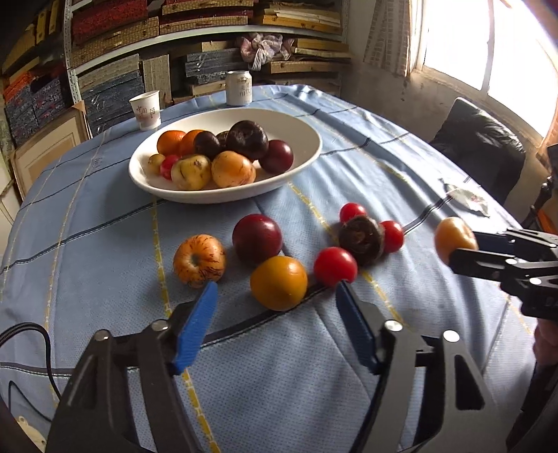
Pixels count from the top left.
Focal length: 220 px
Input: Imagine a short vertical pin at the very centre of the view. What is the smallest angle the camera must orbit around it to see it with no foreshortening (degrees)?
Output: 48
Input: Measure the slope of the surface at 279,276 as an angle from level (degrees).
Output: 22
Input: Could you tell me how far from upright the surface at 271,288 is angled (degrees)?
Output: 48
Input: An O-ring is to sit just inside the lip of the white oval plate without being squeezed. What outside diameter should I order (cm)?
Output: 24.5
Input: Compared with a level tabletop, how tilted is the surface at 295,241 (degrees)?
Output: 0
